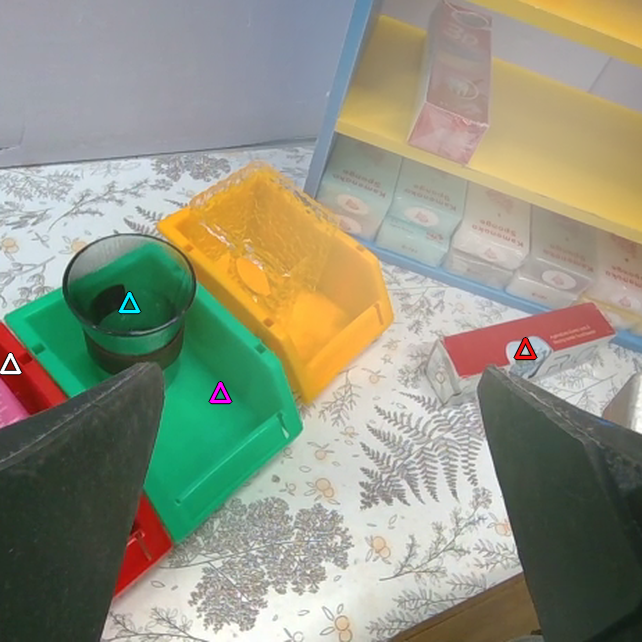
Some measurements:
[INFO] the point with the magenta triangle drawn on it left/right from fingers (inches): left by 3.4
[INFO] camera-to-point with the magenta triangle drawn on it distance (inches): 17.4
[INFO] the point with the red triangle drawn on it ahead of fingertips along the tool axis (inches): 8.1
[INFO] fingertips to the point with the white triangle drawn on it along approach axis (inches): 4.5
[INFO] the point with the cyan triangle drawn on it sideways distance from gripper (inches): left by 5.9
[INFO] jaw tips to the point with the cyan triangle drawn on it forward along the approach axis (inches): 7.4
